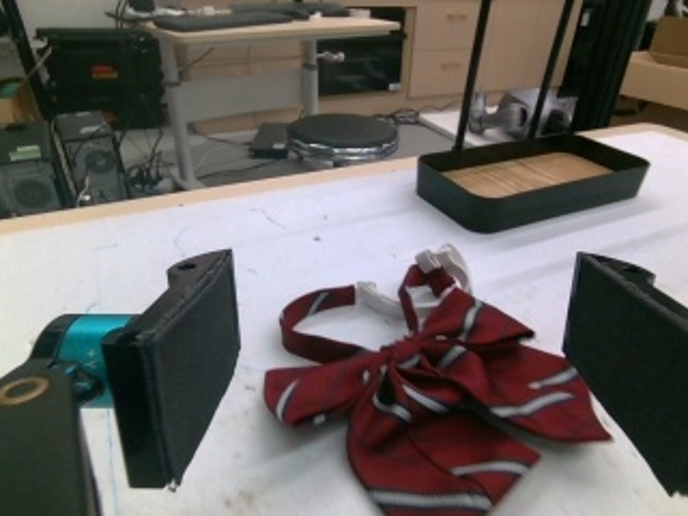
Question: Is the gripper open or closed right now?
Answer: It's open.

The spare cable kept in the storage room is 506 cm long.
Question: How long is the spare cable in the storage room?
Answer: 506 cm

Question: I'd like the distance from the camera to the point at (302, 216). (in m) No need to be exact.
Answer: It's 0.4 m away.

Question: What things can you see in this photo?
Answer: A red striped bow, a black tray with a wooden base, black gripper jaws, a round stool, a desk and some drawers.

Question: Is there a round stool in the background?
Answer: Yes, there is.

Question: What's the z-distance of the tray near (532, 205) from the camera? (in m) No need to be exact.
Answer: Its depth is about 0.4 m.

